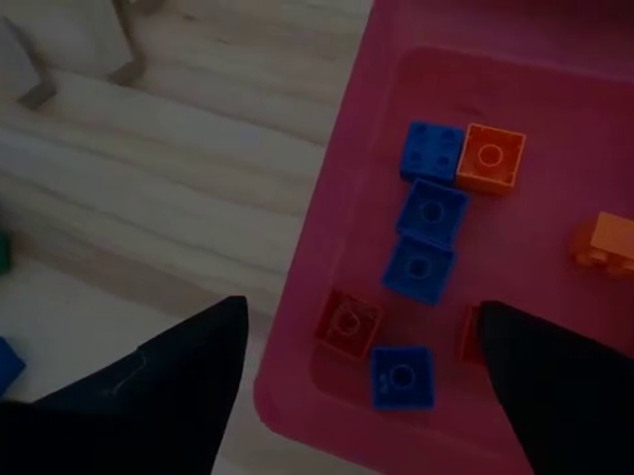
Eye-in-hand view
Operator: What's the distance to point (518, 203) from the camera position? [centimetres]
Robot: About 25.6 centimetres.
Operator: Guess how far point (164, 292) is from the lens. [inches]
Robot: Around 11.5 inches.
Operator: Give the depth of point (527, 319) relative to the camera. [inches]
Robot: 3.5 inches, roughly.
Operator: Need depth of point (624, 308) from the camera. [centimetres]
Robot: Close to 23.4 centimetres.
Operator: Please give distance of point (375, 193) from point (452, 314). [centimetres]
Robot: ~8.8 centimetres
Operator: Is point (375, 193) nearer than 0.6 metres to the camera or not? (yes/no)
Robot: yes
